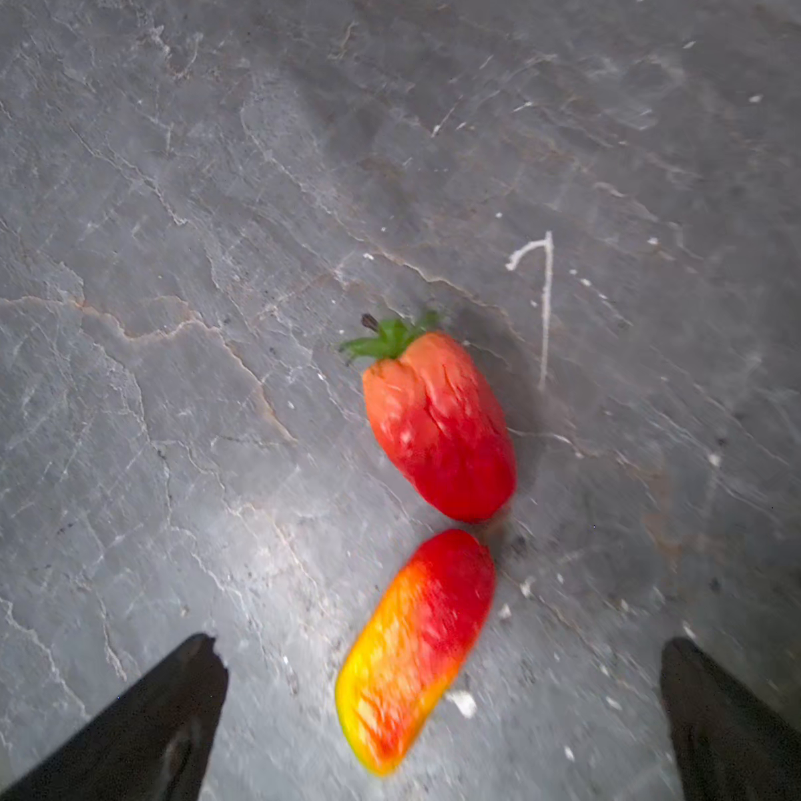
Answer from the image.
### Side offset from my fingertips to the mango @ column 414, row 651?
left by 1.2 cm

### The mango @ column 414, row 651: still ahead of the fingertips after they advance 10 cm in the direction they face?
no

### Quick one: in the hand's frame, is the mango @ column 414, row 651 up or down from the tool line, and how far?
down by 6.8 cm

